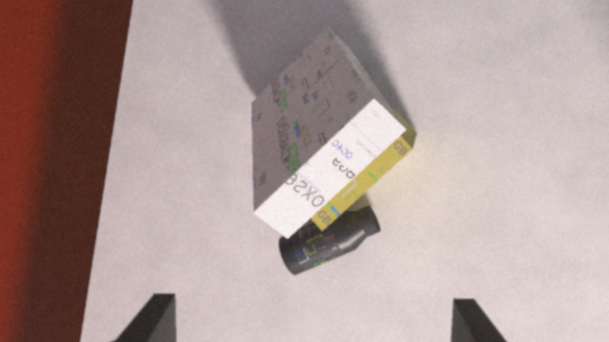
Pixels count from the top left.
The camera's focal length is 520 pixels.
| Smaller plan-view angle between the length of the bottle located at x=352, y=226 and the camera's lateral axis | 26° |
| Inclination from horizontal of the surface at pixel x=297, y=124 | 63° |
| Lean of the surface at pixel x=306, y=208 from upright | 63° |
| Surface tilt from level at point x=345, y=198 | 0° |
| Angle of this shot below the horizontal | 74° |
